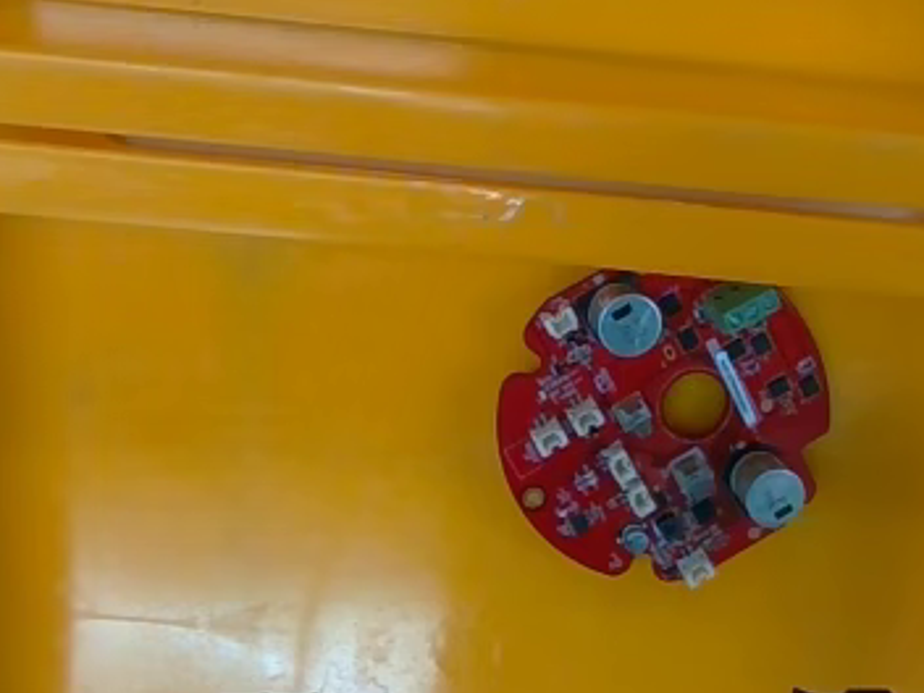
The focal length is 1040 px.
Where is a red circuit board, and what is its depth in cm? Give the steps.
Location: (560, 437)
Edges: (500, 408), (808, 445)
Apparent size = √((808 − 500)² + (445 − 408)²) = 310 px
Real size ≈ 8.7 cm
Depth = focal length × real size / apparent size = 1040 × 8.7 / 310 = 29.2 cm
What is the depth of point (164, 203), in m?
0.204
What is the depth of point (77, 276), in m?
0.273
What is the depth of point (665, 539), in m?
0.282
